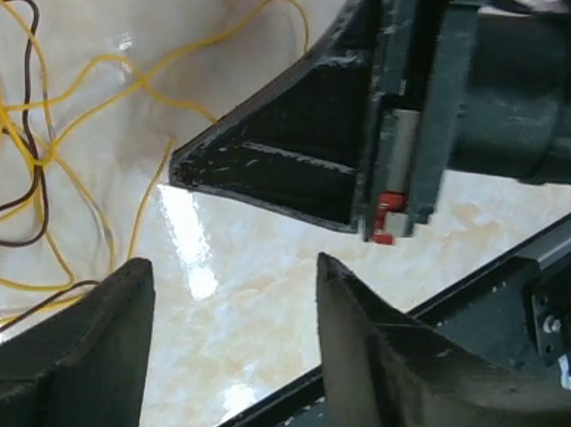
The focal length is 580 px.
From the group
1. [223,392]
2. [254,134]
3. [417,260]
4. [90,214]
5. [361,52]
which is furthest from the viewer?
[417,260]

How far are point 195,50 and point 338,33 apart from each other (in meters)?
0.095

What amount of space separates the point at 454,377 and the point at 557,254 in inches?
16.13

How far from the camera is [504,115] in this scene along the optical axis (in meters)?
0.191

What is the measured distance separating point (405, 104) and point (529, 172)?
51 millimetres

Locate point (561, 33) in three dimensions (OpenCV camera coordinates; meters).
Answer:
(0.089, -0.059, 0.192)

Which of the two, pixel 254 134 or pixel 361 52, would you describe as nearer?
pixel 361 52

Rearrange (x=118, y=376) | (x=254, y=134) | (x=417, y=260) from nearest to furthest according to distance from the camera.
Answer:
(x=118, y=376) → (x=254, y=134) → (x=417, y=260)

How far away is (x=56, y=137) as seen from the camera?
9.22 inches

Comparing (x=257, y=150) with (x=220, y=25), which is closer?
(x=257, y=150)

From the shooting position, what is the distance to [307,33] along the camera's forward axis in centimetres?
29.6

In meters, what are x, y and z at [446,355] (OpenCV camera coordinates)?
(0.023, 0.021, 0.086)

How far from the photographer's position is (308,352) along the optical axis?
1.092ft

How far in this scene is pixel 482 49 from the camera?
0.620 feet

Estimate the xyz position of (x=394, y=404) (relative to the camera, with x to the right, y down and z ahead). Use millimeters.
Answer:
(14, 24, 75)

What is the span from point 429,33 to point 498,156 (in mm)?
48

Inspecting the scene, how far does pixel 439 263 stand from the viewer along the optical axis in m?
0.383

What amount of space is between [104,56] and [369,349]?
7.78 inches

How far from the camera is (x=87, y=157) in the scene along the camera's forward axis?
0.798ft

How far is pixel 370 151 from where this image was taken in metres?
0.199

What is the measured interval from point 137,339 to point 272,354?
0.207 metres

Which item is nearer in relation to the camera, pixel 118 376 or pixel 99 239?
pixel 118 376

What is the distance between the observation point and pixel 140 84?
0.252 m
